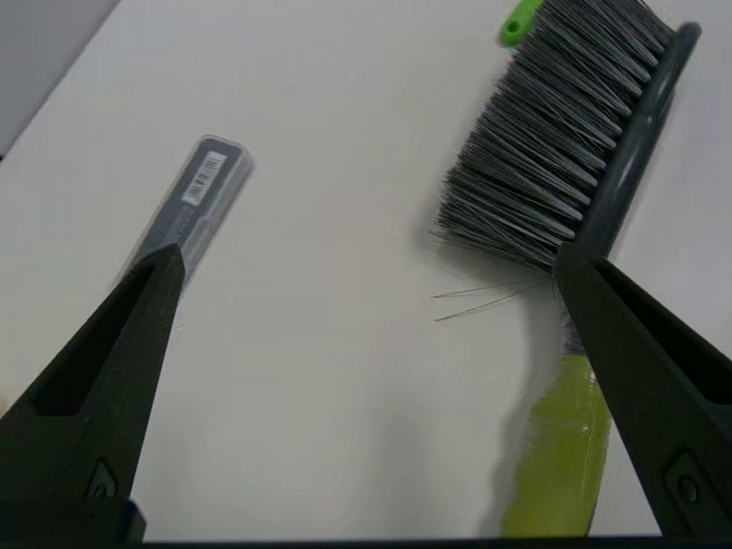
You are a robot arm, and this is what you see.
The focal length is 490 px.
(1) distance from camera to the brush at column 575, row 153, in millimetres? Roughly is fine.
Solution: 219 mm
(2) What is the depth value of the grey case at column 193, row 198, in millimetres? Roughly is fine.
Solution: 290 mm
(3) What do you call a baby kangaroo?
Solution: A joey
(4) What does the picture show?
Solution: A dark-bristled brush with a yellow-green handle and a small grey case lie on a white surface, with black gripper fingers at the sides.
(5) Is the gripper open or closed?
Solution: The gripper is open.
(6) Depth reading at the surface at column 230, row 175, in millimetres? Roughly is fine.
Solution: 293 mm
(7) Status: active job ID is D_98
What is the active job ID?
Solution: The active job ID is D_98.
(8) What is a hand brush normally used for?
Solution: It is normally used for sweeping up dust and debris.
